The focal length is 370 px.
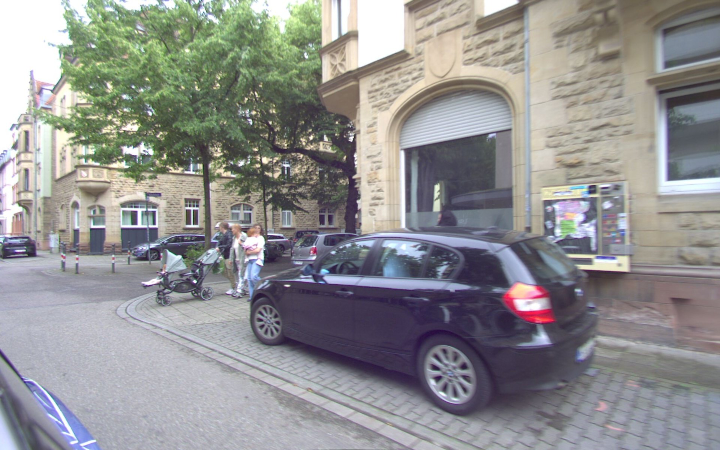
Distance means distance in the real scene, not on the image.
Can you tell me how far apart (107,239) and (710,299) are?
27.3m

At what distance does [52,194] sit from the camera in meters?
33.0

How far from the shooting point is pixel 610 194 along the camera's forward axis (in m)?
4.27

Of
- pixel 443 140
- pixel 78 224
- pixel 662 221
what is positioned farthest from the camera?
pixel 78 224

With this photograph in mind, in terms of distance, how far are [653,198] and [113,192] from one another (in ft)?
87.8

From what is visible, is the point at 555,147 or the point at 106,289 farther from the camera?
the point at 106,289

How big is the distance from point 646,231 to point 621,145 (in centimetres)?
102

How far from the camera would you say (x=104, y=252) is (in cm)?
2326

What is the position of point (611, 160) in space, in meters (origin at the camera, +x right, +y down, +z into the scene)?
(3.13, -0.75, 4.55)

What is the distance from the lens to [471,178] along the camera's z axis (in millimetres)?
11628

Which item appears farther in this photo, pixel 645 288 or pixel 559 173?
pixel 559 173

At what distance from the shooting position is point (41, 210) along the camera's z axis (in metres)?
32.9

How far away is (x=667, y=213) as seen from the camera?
4222mm

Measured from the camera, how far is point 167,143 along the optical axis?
604 inches

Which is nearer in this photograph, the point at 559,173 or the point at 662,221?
the point at 662,221

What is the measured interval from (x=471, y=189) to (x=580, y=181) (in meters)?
6.94

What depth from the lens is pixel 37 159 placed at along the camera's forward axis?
34632 millimetres

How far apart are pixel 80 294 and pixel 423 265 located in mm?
9415

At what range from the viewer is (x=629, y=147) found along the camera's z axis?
4.40 m

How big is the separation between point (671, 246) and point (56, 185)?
118ft

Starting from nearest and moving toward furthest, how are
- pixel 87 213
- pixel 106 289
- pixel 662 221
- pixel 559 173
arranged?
pixel 662 221 < pixel 559 173 < pixel 106 289 < pixel 87 213

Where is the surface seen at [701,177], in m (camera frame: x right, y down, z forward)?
(3.94, -0.51, 4.25)

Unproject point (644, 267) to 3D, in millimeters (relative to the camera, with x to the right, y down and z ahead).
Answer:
(3328, 494, 4288)
